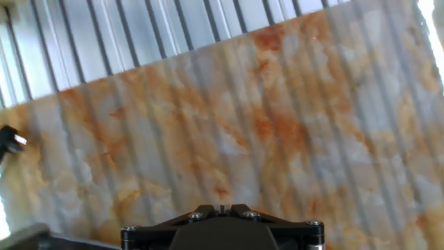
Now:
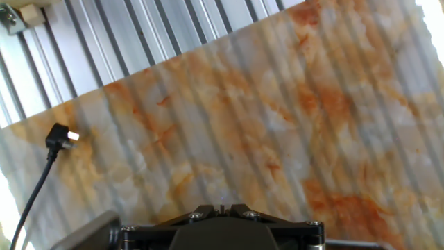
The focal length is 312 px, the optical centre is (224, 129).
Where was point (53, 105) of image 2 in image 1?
[7, 106]
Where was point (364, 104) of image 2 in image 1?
[319, 136]
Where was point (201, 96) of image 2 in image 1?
[155, 111]
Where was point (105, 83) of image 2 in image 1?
[60, 89]
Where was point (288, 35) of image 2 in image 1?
[249, 58]
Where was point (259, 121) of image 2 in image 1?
[212, 142]
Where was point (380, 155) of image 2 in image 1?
[331, 190]
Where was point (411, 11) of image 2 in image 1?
[375, 45]
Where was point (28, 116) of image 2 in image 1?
out of view
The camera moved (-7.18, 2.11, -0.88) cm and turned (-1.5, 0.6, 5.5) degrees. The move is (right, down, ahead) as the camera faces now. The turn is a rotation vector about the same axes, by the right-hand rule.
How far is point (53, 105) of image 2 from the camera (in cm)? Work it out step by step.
In image 1: (7, 106)
Lens distortion: small
Corrected for the turn = (7, 106) rotated by (1.5, -0.6, -5.5) degrees = (0, 119)
Shift in x = 0 - 53 = -53 px
Pixels from centre = 0 - 224 = -224 px
Depth = (focal length × move right - pixels from centre × move ahead) / shift = (312 × (-7.18) - (-224) × (-0.88)) / (-53) = (-2240.16 - 197.12) / (-53) = -2437.28 / (-53) = 46.0 cm
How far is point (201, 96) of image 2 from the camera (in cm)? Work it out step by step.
In image 1: (155, 111)
Lens distortion: small
Corrected for the turn = (155, 111) rotated by (1.5, -0.6, -5.5) degrees = (150, 110)
Shift in x = 150 - 201 = -51 px
Pixels from centre = 150 - 224 = -74 px
Depth = (focal length × move right - pixels from centre × move ahead) / shift = (312 × (-7.18) - (-74) × (-0.88)) / (-51) = (-2240.16 - 65.12) / (-51) = -2305.28 / (-51) = 45.2 cm
